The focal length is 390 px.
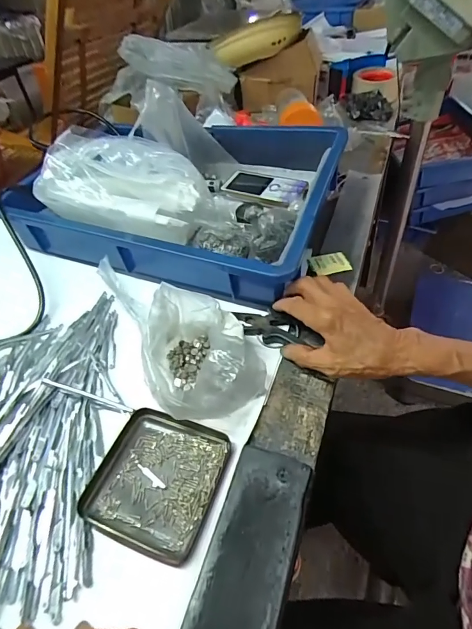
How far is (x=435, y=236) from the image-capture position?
1.352 metres

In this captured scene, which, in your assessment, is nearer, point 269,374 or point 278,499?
point 278,499

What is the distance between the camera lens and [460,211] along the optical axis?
47.77 inches

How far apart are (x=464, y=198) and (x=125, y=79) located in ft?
3.334

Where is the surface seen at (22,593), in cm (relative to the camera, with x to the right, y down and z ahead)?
(-14.6, 19.0, 28.0)

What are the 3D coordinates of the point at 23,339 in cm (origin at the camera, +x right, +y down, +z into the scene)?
(-24.1, 2.7, 44.2)

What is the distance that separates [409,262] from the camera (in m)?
1.525

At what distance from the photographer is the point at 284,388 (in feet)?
1.228

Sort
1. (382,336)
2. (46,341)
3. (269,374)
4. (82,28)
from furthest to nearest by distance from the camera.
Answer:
1. (82,28)
2. (46,341)
3. (269,374)
4. (382,336)

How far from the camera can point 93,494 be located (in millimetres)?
320

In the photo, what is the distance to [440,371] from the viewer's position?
1.080 ft

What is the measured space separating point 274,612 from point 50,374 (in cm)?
27.9

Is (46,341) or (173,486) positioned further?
(46,341)

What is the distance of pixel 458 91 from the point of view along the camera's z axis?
1956 mm

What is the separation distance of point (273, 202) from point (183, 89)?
495 millimetres

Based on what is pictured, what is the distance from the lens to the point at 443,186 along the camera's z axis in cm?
112.6

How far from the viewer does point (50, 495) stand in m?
0.318

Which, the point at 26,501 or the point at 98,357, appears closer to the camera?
the point at 26,501

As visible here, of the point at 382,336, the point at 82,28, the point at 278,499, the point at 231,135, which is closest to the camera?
the point at 278,499

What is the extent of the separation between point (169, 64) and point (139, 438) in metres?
0.839

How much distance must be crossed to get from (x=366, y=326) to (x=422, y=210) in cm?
101.9

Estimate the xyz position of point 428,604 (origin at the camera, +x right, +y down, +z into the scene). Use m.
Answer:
(0.190, 0.286, 0.411)

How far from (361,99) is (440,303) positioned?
660 millimetres
